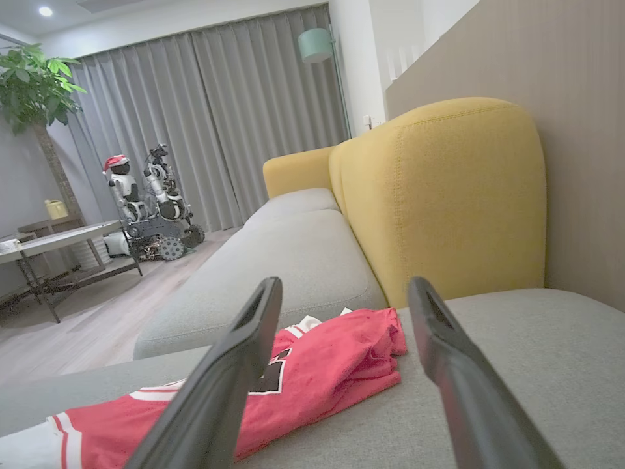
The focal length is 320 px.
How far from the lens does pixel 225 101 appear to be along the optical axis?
359.5 centimetres

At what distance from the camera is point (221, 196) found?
3805 millimetres

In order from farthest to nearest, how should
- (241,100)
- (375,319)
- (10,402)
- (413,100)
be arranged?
1. (241,100)
2. (413,100)
3. (10,402)
4. (375,319)

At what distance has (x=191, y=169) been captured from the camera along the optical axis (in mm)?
3751

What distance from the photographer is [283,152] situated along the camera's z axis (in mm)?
3685

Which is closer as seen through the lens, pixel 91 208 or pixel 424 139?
pixel 424 139

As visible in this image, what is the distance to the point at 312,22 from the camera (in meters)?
3.418

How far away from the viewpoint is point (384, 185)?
0.592 metres

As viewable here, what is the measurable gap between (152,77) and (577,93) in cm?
397.0

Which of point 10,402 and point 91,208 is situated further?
point 91,208

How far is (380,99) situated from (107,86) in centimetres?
315.4

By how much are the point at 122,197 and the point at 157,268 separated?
1.202 m

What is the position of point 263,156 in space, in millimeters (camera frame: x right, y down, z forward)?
(-524, -861, 3698)

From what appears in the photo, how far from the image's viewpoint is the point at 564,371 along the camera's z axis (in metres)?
0.282

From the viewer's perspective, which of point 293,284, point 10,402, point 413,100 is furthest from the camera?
point 413,100

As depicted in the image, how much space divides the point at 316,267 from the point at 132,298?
5.675ft

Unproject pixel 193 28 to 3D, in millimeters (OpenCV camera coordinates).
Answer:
(-1172, -2036, 3411)

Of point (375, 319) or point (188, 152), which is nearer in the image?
point (375, 319)

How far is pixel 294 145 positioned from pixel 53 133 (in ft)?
7.707

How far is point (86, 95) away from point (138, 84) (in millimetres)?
566

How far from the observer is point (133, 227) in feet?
10.048

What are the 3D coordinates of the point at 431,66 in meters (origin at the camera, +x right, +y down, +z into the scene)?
(0.388, -0.544, 1.045)

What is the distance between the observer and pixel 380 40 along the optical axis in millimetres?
1702
